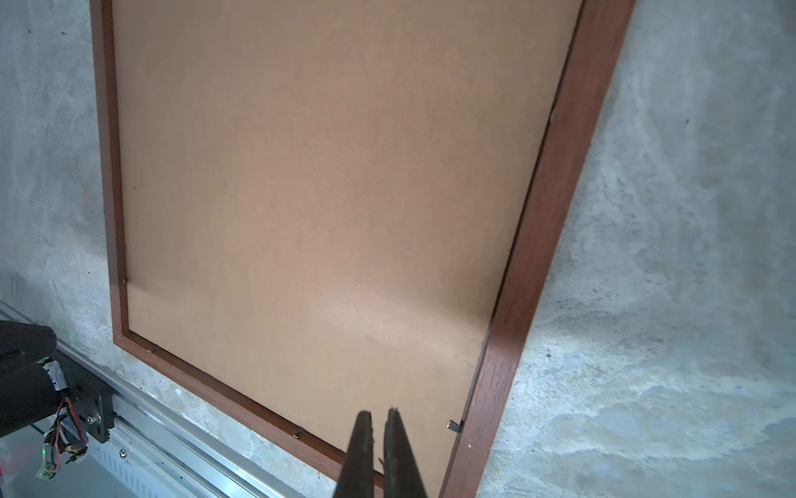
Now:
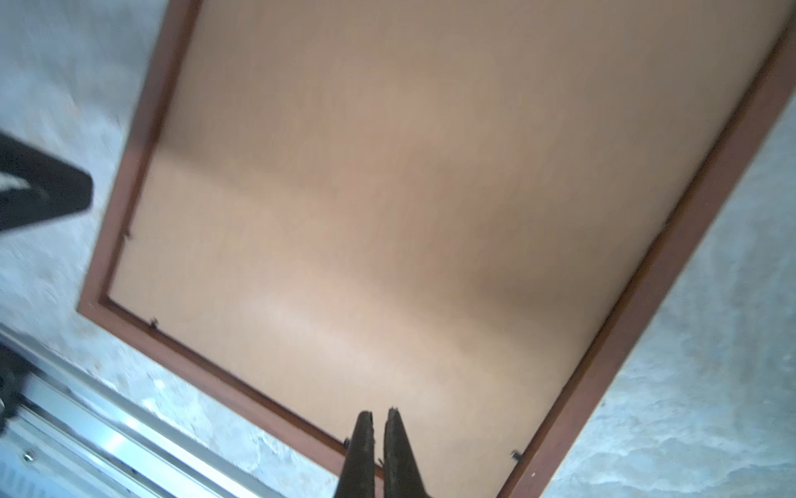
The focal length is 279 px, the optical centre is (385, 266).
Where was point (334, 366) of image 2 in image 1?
[276, 358]
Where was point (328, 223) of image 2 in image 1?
[237, 231]
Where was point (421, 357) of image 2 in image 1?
[339, 337]
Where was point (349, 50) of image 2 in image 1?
[207, 68]
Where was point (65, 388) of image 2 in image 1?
[133, 403]
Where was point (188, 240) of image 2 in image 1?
[159, 275]
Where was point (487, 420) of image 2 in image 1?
[415, 390]
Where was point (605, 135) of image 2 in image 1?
[447, 35]
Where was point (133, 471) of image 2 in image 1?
[182, 463]
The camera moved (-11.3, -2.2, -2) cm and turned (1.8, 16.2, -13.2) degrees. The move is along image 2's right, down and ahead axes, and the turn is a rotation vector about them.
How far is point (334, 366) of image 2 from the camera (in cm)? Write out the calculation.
Same point in image 1: (276, 358)
Lens distortion: small
Without the rotation = (276, 358) rotated by (-1.8, -16.2, 13.2) degrees = (144, 343)
Parallax in x = 144 − 334 = -190 px
Pixels from centre = 144 − 385 = -241 px
Depth = (focal length × move right − pixels from centre × move ahead) / parallax = (279 × (-11.3) − (-241) × (-2)) / (-190) = (-3152.7 − 482) / (-190) = -3634.7 / (-190) = 19.1 cm
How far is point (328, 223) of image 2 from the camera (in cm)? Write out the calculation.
Same point in image 1: (237, 231)
Lens distortion: small
Without the rotation = (237, 231) rotated by (-1.8, -16.2, 13.2) degrees = (131, 183)
Parallax in x = 131 − 328 = -197 px
Pixels from centre = 131 − 385 = -254 px
Depth = (focal length × move right − pixels from centre × move ahead) / parallax = (279 × (-11.3) − (-254) × (-2)) / (-197) = (-3152.7 − 508) / (-197) = -3660.7 / (-197) = 18.6 cm
